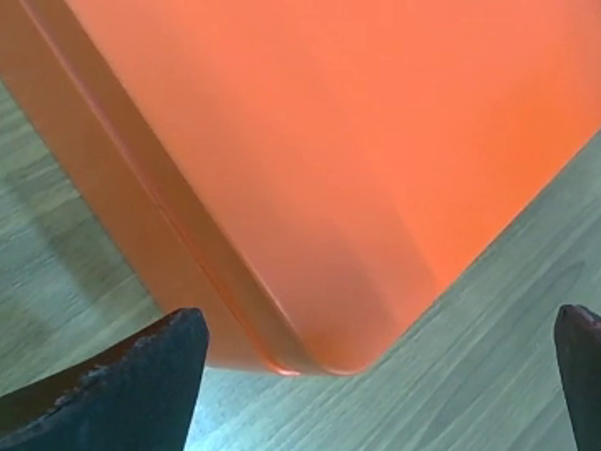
the point at (x=44, y=283)/the point at (x=54, y=19) closer to camera: point at (x=54, y=19)
the point at (x=117, y=401)/the point at (x=330, y=175) closer to camera: point at (x=117, y=401)
the point at (x=565, y=145)/the point at (x=328, y=360) closer to camera: point at (x=328, y=360)
viewer distance to the point at (x=285, y=162) (inches): 6.6
line length the point at (x=54, y=19) to the point at (x=330, y=175) (inches): 2.9
